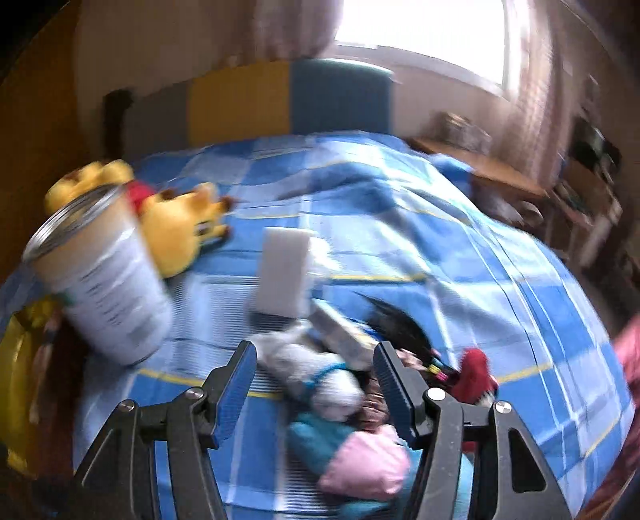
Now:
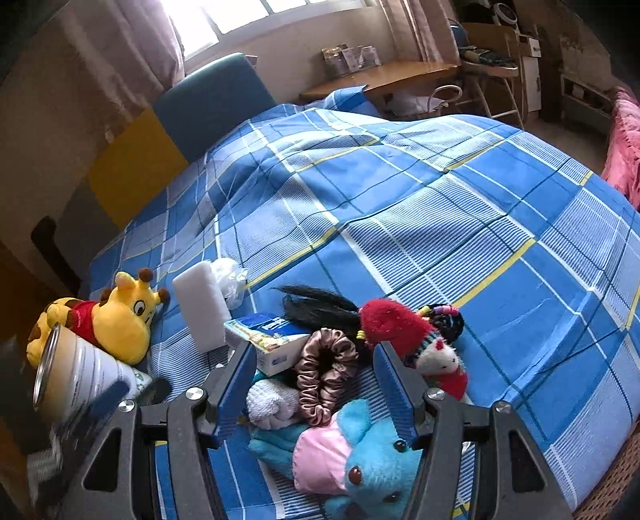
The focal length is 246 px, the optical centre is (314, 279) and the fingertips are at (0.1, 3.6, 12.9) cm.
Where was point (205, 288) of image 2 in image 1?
[299, 256]
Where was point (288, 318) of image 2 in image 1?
[373, 326]
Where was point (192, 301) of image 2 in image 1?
[278, 259]
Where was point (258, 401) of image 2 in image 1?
[335, 387]
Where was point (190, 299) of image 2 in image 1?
[277, 256]
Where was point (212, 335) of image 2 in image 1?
[282, 302]
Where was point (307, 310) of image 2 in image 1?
[397, 328]
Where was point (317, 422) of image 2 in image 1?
[372, 428]
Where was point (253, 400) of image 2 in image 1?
[330, 385]
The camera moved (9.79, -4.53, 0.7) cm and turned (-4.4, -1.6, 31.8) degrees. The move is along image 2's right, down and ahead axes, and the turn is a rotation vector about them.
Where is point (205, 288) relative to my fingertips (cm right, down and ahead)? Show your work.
In image 1: (299, 256)
Lens distortion: too large to triangulate
Depth ≈ 25.5 cm
Right of the camera ≈ -12.1 cm
Down from the camera ≈ 1.0 cm
Offset = (right, down, depth) − fingertips = (-12.1, 1.0, 25.5) − (0.1, 3.6, 12.9) = (-12.2, -2.6, 12.6) cm
Is that point where the fingertips would close? no
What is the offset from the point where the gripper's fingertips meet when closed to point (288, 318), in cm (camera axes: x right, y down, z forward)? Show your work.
In image 1: (373, 326)
Lens distortion: small
With the camera's turn undone = (373, 326) rotated by (4.4, 1.6, -31.8) degrees = (390, 268)
Parallax in x = 390 − 288 = 102 px
Pixels from centre = 390 − 314 = 76 px
Depth = (focal length × move right − pixels from centre × move ahead) ÷ parallax = (246 × 9.79 − 76 × 0.7) ÷ 102 = (2408.34 − 53.2) ÷ 102 = 2355.14 ÷ 102 = 23.1 cm
Right of the camera = (x − centre x) × depth ÷ focal length = (288 − 314) × 23.1 ÷ 246 = -2.4 cm
Down from the camera = (y − centre y) × depth ÷ focal length = (318 − 279) × 23.1 ÷ 246 = 3.7 cm
Offset = (right, down, depth) − fingertips = (-2.4, 3.7, 23.1) − (0.1, 3.6, 12.9) = (-2.5, 0.1, 10.2) cm
Is that point where the fingertips would close? no
